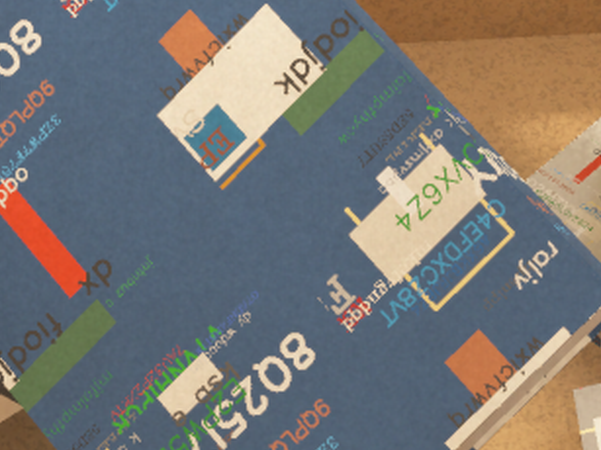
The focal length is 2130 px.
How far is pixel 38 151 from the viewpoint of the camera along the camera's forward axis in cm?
70.6

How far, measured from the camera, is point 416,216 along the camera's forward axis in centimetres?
65.7

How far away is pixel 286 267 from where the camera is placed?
67.1 centimetres

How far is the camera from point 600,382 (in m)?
0.803

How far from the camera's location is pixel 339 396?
0.661 metres

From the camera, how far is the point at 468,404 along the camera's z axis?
64.6cm
